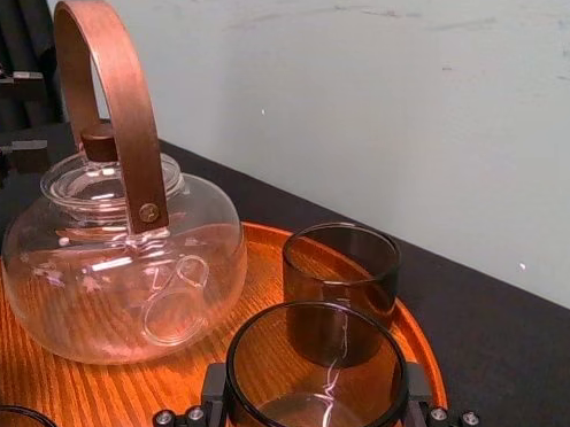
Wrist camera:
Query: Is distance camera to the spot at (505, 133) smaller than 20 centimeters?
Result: No
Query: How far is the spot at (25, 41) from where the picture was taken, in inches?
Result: About 33.5 inches
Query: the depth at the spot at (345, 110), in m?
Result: About 0.419 meters
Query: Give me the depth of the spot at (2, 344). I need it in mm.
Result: About 277 millimeters
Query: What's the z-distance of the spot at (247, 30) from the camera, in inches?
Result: About 19.1 inches
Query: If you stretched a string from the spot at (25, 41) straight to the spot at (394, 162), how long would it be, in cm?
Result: About 77.6 centimeters
